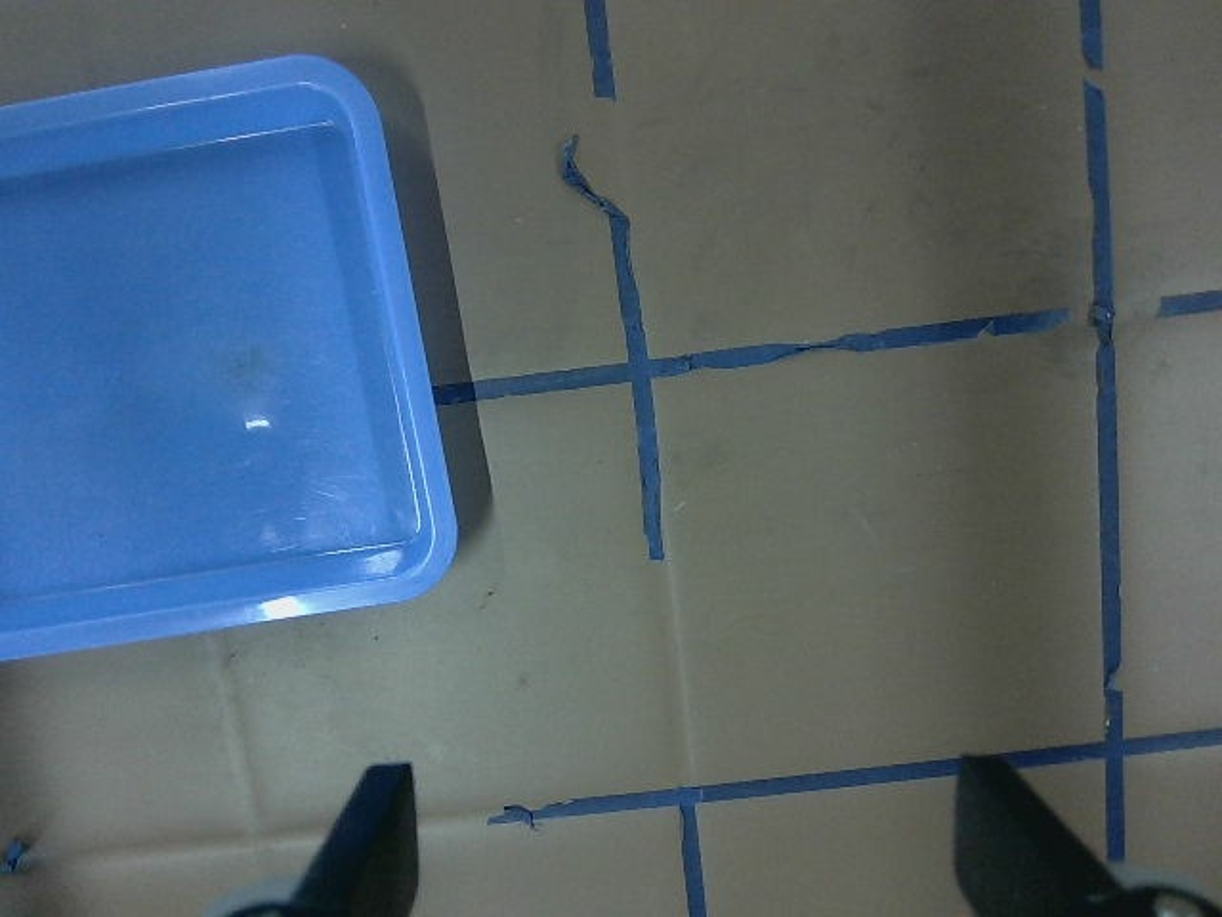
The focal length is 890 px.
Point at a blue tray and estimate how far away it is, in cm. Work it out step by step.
Position in the image: (222, 459)
Endpoints: (150, 82), (233, 624)
Span in the image = √((233 − 150)² + (624 − 82)²) = 548 px
Real span ≈ 26.2 cm
Distance = focal length × real span ÷ span in the image = 890 × 26.2 ÷ 548 = 42.6 cm
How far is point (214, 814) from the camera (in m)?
0.51
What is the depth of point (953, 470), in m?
0.47
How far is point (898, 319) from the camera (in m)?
0.45
